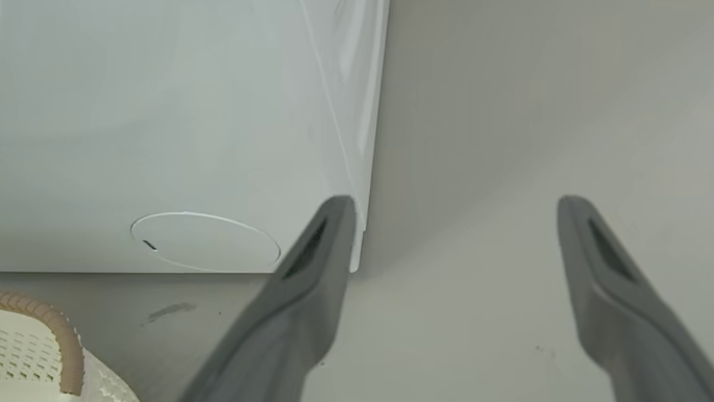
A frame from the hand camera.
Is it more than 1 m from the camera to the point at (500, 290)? no
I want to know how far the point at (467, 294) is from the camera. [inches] Roughly 18.6 in from the viewpoint.
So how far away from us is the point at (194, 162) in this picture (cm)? Its depth is about 34.7 cm.
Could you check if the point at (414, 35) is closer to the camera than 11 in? no
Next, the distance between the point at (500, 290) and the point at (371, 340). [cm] About 12.7 cm, straight-line.
